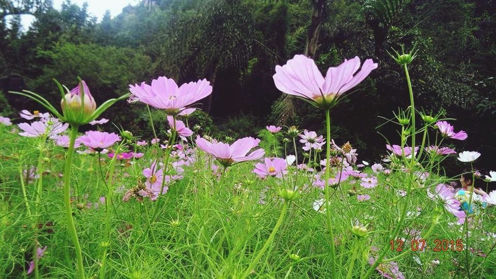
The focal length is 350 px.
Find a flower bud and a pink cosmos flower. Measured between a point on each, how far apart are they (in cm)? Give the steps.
Flower bud: pixel (78, 104), depth ≈ 17.8 cm
Pink cosmos flower: pixel (315, 83), depth ≈ 22.9 cm
Offset across the image ≈ 13.0 cm
Depth offset = 22.9 - 17.8 = 5.1 cm
Total distance = √(offset across the image² + depth offset²) = √(13.0² + 5.1²) = 14.0 cm
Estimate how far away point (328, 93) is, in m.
0.229
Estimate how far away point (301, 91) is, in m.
0.237
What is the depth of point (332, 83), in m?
0.227
